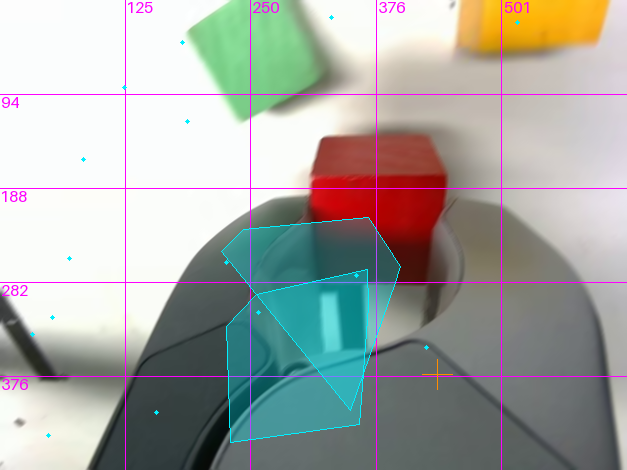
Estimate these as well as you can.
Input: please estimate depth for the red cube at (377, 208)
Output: Around 11.0 cm.
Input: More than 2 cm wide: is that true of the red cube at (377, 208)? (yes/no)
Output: yes
